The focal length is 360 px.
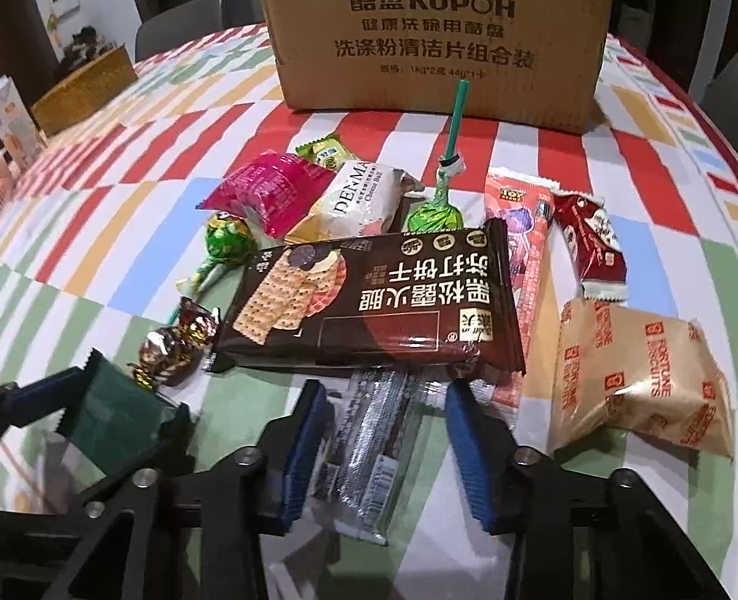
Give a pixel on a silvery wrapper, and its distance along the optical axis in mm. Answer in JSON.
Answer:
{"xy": [375, 450], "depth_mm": 107}

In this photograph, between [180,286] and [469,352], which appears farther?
[180,286]

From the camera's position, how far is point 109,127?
36.6cm

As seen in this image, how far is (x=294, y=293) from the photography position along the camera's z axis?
13.4 cm

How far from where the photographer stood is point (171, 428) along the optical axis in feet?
0.401

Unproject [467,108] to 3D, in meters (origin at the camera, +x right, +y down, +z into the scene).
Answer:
(0.069, -0.136, 0.220)

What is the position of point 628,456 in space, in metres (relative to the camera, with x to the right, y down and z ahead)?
(0.098, 0.061, 0.100)

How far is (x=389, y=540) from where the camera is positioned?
0.100 metres

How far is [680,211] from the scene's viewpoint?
16.1 cm

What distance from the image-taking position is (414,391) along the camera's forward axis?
0.118 m

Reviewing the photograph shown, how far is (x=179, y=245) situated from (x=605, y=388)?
22.0 cm

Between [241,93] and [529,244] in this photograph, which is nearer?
[529,244]

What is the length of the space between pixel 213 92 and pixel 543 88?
0.346m

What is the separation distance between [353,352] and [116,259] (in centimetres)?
19.1

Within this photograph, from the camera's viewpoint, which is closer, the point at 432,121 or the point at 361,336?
the point at 361,336

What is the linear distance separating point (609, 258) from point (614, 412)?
0.074 metres

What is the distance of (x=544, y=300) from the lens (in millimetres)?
143

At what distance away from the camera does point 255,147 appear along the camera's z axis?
0.239m
